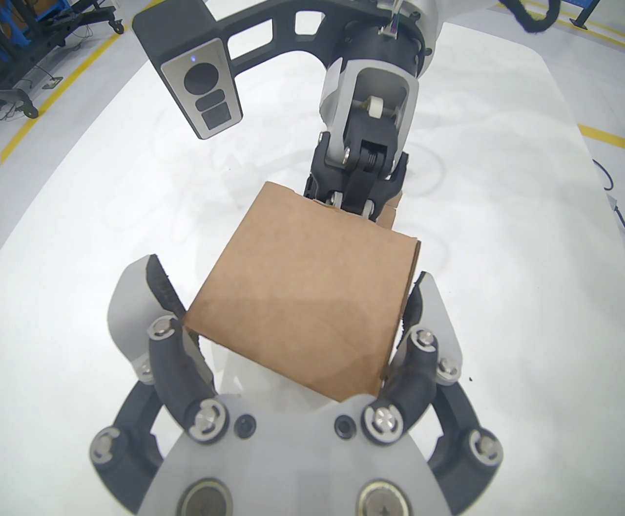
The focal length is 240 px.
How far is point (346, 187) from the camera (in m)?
0.113
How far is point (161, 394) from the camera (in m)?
0.065
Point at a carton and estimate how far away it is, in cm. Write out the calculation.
Pixel: (303, 297)
Endpoints: (219, 258), (397, 327)
Size in the image = √((397 − 219)² + (327 − 258)²) = 191 px
Real size ≈ 8.0 cm
Depth = focal length × real size / size in the image = 240 × 8.0 / 191 = 10.1 cm
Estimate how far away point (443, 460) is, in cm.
6.3
